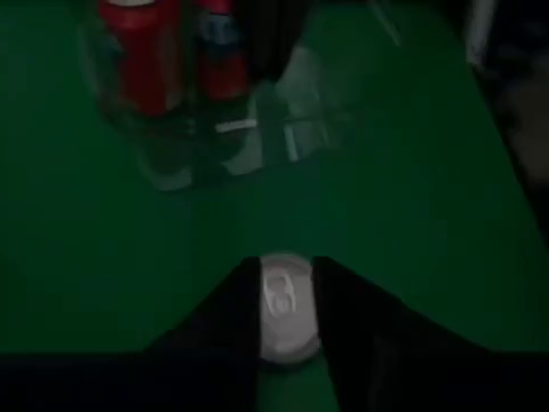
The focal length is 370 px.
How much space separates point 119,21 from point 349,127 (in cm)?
24.0

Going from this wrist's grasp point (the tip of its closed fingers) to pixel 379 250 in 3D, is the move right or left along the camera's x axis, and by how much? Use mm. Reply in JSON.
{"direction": "right", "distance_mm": 92}

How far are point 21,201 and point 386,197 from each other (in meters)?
0.335

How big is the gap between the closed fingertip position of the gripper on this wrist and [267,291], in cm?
8.7

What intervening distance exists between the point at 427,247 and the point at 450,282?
35 mm

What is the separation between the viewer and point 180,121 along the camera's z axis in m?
0.365

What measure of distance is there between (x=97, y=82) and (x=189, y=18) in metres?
0.140

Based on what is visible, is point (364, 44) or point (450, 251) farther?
point (364, 44)

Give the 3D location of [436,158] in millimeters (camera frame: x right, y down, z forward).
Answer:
(168, -49, 398)

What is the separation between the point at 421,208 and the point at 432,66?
193mm

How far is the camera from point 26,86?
1.166ft

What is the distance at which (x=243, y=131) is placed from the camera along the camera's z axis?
14.66 inches

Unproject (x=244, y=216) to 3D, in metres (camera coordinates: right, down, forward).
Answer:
(-0.028, 0.010, 0.335)

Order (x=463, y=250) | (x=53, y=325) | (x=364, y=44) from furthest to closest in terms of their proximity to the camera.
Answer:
1. (x=364, y=44)
2. (x=463, y=250)
3. (x=53, y=325)

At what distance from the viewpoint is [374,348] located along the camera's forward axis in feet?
0.210

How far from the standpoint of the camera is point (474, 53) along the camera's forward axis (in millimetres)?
474

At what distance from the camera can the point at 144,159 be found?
34.3 centimetres

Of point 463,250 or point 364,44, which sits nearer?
point 463,250

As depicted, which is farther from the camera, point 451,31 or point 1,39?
point 451,31

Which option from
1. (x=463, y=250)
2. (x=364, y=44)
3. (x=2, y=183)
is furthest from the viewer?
(x=364, y=44)

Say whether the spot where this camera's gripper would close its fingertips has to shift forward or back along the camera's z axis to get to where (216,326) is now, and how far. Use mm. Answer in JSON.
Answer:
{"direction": "back", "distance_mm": 46}

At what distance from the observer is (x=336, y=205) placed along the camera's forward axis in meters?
0.356

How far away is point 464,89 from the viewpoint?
44.6 cm

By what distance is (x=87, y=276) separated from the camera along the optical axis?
11.47 inches

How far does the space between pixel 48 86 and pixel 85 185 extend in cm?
12.4

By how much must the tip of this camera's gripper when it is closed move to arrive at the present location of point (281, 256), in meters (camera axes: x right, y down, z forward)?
(0.002, 0.008, 0.098)

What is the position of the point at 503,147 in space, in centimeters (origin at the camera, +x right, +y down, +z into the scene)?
(24.9, -6.4, 41.9)
